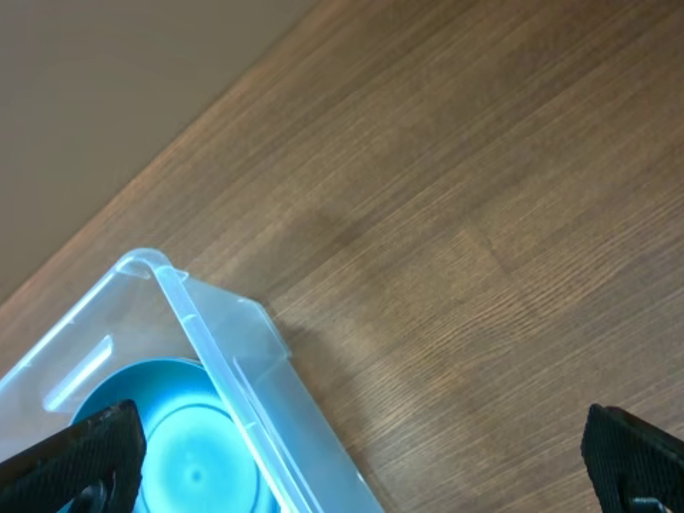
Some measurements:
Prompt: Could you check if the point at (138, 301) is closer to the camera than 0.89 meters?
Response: Yes

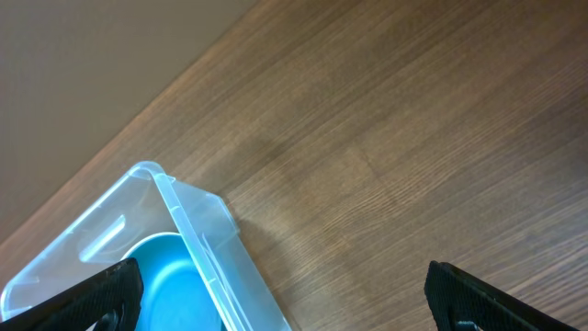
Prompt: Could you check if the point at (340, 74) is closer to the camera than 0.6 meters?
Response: Yes

